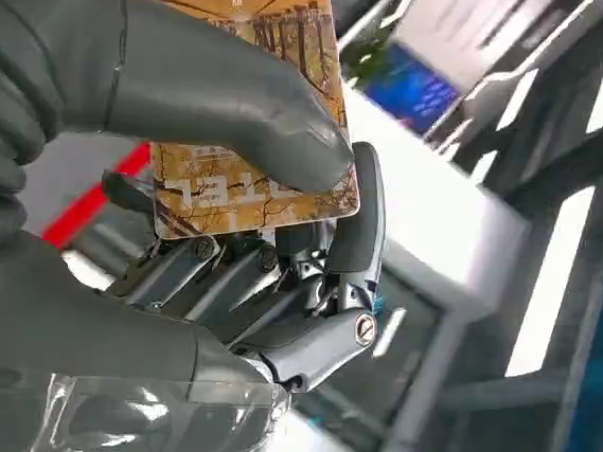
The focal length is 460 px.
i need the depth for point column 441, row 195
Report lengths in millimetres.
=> 3515 mm or so.
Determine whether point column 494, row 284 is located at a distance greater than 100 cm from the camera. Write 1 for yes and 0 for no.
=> 1
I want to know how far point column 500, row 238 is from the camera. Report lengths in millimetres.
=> 3497 mm from the camera.
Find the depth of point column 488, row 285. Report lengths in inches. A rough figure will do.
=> Depth: 132 in.
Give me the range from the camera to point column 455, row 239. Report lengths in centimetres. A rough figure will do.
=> Approximately 341 cm.
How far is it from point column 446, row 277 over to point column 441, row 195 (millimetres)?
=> 658 mm or so.
